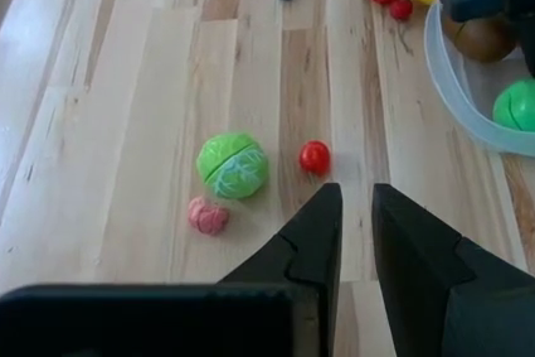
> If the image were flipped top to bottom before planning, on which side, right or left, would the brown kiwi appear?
right
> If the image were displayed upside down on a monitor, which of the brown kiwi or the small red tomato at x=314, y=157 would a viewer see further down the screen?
the brown kiwi
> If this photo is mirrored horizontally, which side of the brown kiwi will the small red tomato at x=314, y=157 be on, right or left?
right
